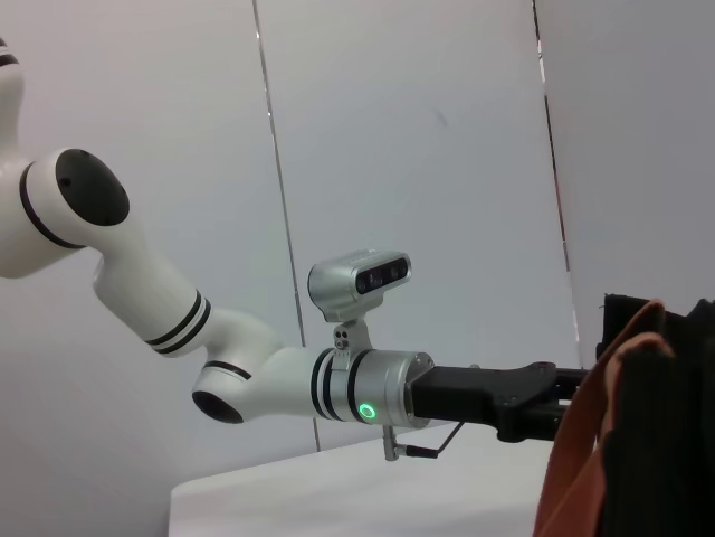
1. Let me know the depth of the surface at (544, 147). Measure in centimetres. Leave out the unit.
98.4
2. In terms of depth, which comes first from the camera: the surface at (189, 78) or the surface at (21, 218)?
surface at (21, 218)
3. If I'm looking through this camera, how far away is the surface at (659, 65), in centimetres? Leave out the unit.
78.5
4. How far back from the lens is the surface at (305, 476), in centimetres? Leave out the unit.
86.5
5. What's the straight distance from the surface at (544, 147) over to the surface at (314, 210), in centimetres? Leave out the unit.
35.1
6. how far apart the surface at (423, 201) and the surface at (305, 476)
Measure in centimetres. Leave out the unit.
40.0
7. depth of the surface at (423, 201)
Measure in centimetres. Leave out the unit.
94.7
8. Straight-line distance, the surface at (21, 218) to the surface at (189, 78), in centimetres? Leave out the unit.
39.8
